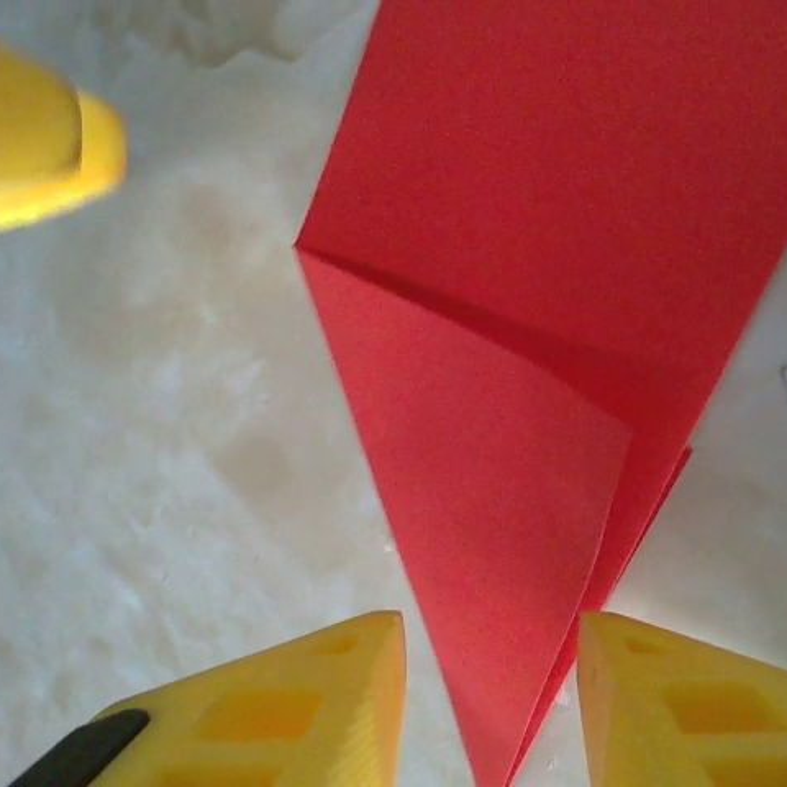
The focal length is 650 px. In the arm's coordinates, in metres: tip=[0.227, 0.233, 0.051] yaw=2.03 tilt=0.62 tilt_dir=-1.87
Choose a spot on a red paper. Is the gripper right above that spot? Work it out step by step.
Red paper: pixel (566, 187)
Where the gripper would land: (580, 572)
Gap right in the picture ≈ -0.003 m
Gap up in the picture ≈ 0.076 m
Picture right, in the arm's axes = (cos(yaw), sin(yaw)) = (cos(2.03), sin(2.03)) = (-0.443, 0.896)
Picture up, in the arm's axes = (-sin(yaw), cos(yaw)) = (-0.896, -0.443)
Move = gap right × picture right + gap up × picture up = -0.003 × (-0.443, 0.896) + 0.076 × (-0.896, -0.443) = (-0.067, -0.036) m
Target = tip + move = (0.227, 0.233) + (-0.067, -0.036) = (0.160, 0.197) m
Distance to move = √((-0.067)² + (-0.036)²) = 0.076 m
Lined up (within 0.02 m)? 0.076 ≥ 0.02, so no
